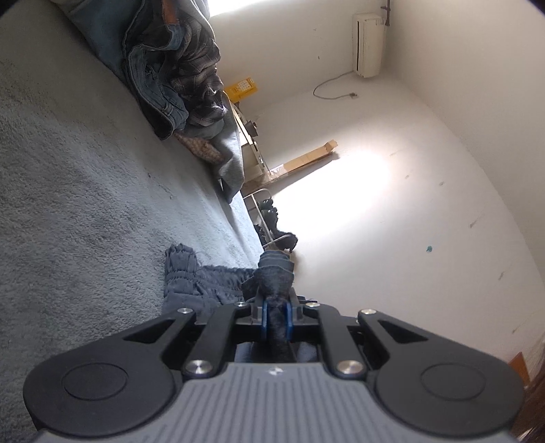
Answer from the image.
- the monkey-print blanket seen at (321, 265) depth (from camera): not in the image
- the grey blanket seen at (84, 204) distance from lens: 122 millimetres
